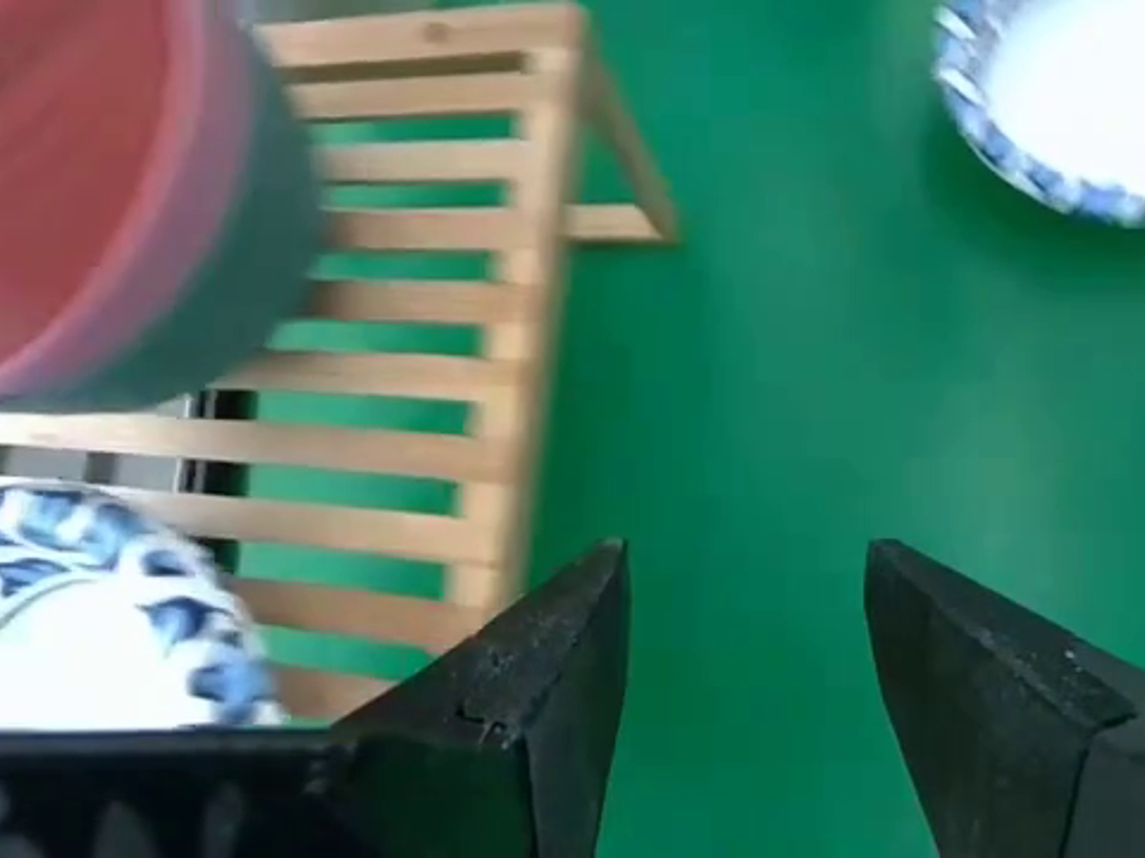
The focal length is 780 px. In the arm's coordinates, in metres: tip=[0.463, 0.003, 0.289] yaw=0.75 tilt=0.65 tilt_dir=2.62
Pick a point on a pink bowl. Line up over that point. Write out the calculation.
Pink bowl: at (165, 229)
Going straight down, the gripper lands at: (831, 626)
Gap right in the image ≈ -0.148 m
Gap up in the image ≈ 0.092 m
Image right, in the arm's axes = (cos(yaw), sin(yaw)) = (cos(0.75), sin(0.75)) = (0.732, 0.682)
Image up, in the arm's axes = (-sin(yaw), cos(yaw)) = (-0.682, 0.732)
Move = gap right × image right + gap up × image up = -0.148 × (0.732, 0.682) + 0.092 × (-0.682, 0.732) = (-0.171, -0.034) m
New position = tip + move = (0.463, 0.003) + (-0.171, -0.034) = (0.292, -0.031) m
Distance to move = √((-0.171)² + (-0.034)²) = 0.174 m
Lined up to begin with (within 0.02 m)? 0.174 ≥ 0.02, so no
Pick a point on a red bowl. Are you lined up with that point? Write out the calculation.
Red bowl: at (44, 70)
Going straight down, the gripper lands at: (831, 626)
Gap right in the image ≈ -0.155 m
Gap up in the image ≈ 0.116 m
Image right, in the arm's axes = (cos(yaw), sin(yaw)) = (cos(0.75), sin(0.75)) = (0.732, 0.682)
Image up, in the arm's axes = (-sin(yaw), cos(yaw)) = (-0.682, 0.732)
Move = gap right × image right + gap up × image up = -0.155 × (0.732, 0.682) + 0.116 × (-0.682, 0.732) = (-0.193, -0.021) m
New position = tip + move = (0.463, 0.003) + (-0.193, -0.021) = (0.270, -0.018) m
Distance to move = √((-0.193)² + (-0.021)²) = 0.194 m
Lined up (within 0.02 m)? 0.194 ≥ 0.02, so no
